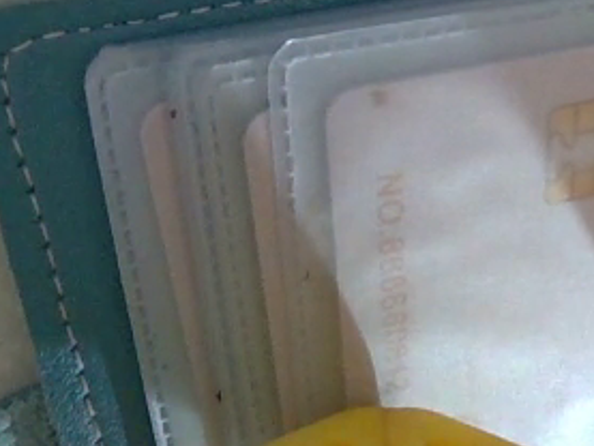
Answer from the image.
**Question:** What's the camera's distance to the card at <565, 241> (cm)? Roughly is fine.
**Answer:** Seen from the camera, the card at <565, 241> lies at a depth of 9 cm.

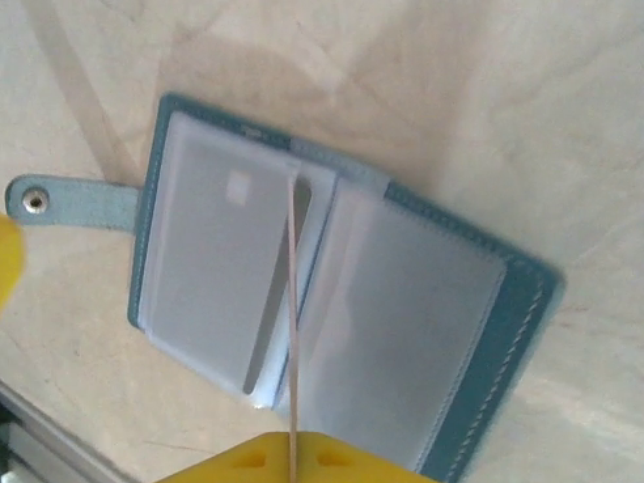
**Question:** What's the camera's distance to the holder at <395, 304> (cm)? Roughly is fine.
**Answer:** Seen from the camera, the holder at <395, 304> lies at a depth of 15 cm.

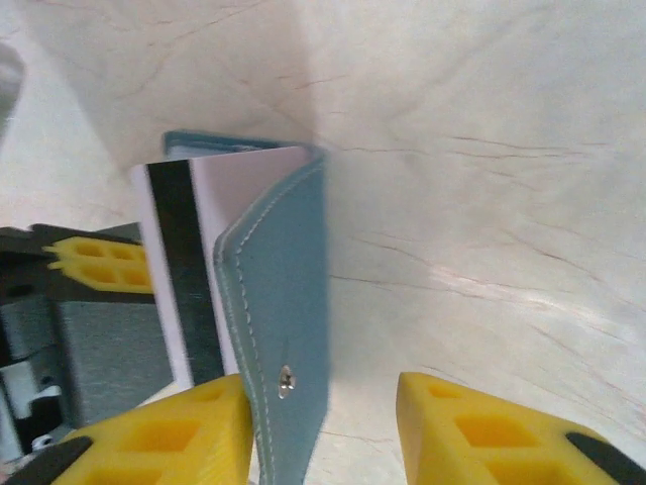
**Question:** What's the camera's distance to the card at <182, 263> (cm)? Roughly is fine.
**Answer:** Seen from the camera, the card at <182, 263> lies at a depth of 12 cm.

